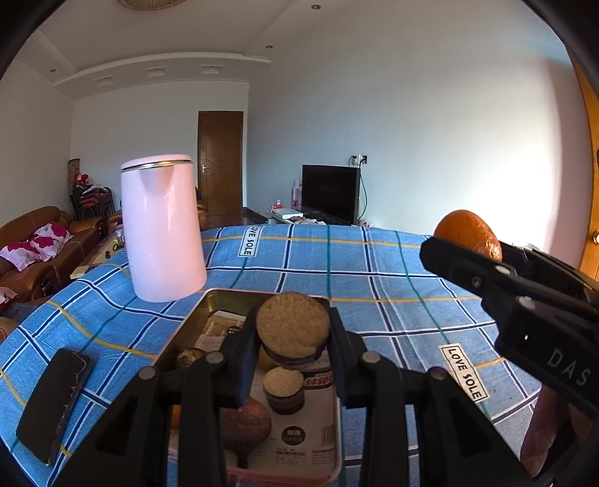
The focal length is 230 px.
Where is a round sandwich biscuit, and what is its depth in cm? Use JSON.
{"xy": [293, 325], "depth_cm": 9.8}
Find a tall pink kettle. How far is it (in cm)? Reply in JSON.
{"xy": [162, 232], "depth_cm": 28.2}
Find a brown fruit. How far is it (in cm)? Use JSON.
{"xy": [245, 422], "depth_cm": 11.6}
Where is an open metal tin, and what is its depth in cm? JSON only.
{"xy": [187, 330], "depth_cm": 21.0}
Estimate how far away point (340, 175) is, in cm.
168.9
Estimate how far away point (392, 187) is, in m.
1.486
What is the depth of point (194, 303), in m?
0.312
